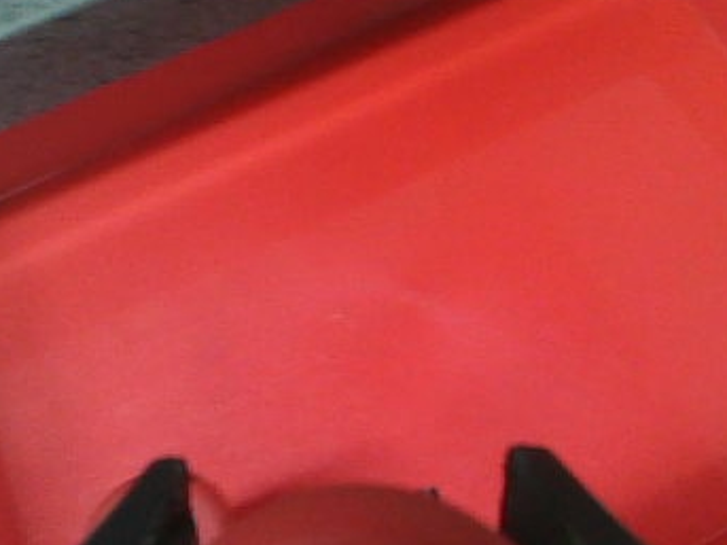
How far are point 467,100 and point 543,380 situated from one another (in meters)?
0.109

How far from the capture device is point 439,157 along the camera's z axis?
1.220ft

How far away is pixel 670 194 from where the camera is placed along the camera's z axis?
1.169 ft

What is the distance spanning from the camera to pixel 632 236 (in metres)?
0.351

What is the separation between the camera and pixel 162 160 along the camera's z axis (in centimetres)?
38.2

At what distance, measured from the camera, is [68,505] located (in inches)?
12.97

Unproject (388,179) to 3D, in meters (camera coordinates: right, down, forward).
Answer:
(0.009, -0.033, 0.371)

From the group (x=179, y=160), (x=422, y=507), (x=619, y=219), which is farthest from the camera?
(x=179, y=160)

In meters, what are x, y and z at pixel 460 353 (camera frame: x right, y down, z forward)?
(0.032, 0.026, 0.340)

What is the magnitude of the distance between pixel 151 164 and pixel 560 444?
17.6 cm

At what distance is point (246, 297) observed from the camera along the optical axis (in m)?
0.358

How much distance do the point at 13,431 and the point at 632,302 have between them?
206mm

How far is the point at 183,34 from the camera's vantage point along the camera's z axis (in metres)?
0.325

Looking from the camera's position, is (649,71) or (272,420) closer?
(272,420)

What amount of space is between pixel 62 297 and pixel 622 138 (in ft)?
0.667

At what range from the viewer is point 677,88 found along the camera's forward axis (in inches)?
14.70

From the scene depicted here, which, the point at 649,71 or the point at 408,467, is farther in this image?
the point at 649,71

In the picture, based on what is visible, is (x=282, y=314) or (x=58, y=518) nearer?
(x=58, y=518)

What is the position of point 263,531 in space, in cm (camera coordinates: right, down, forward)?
(-0.9, 2.3, 9.2)

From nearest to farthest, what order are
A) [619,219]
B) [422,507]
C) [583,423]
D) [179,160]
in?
[422,507]
[583,423]
[619,219]
[179,160]

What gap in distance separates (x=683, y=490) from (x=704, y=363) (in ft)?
0.135

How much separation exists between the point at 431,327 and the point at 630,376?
0.065 metres

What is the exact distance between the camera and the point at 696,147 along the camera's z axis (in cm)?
36.3
